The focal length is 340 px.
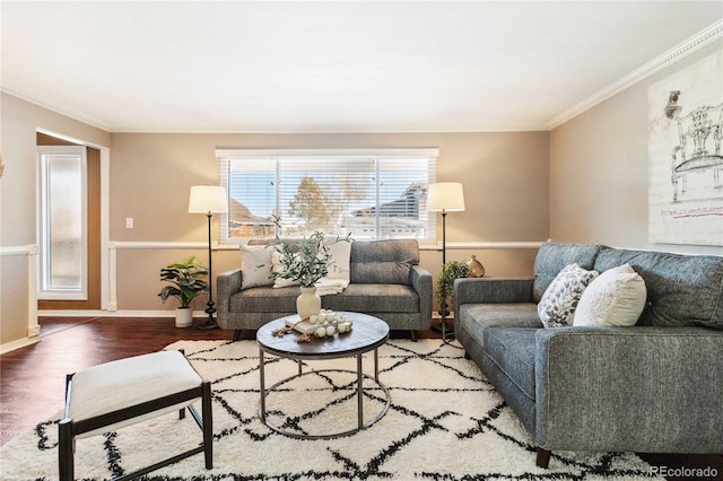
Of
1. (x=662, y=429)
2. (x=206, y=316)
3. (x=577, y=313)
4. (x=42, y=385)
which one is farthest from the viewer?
(x=206, y=316)

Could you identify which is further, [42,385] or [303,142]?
[303,142]

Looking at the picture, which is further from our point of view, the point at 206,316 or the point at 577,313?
the point at 206,316

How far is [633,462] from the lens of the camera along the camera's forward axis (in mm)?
1537

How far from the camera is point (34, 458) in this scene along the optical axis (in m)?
1.57

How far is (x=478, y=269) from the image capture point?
11.4ft

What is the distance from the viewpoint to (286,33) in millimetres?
2115

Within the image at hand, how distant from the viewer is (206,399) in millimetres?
1475

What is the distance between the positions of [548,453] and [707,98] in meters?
2.38

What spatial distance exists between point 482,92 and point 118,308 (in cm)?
473

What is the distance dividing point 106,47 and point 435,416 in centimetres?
311

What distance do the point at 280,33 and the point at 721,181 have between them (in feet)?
9.35

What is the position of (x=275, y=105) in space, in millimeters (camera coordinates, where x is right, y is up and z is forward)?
(-851, 1329, 3369)

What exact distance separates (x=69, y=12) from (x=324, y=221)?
2745mm

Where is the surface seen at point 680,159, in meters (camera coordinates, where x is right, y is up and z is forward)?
(2.20, 0.56, 2.36)

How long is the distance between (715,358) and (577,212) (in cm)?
249

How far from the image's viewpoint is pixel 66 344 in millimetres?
3166

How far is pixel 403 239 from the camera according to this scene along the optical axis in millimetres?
3812

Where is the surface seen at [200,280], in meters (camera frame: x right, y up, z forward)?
(-1.83, -0.46, 3.89)

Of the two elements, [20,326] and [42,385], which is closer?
[42,385]

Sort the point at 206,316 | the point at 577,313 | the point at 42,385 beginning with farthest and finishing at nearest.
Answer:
1. the point at 206,316
2. the point at 42,385
3. the point at 577,313

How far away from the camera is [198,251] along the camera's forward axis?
418 cm

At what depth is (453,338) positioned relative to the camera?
10.7 ft
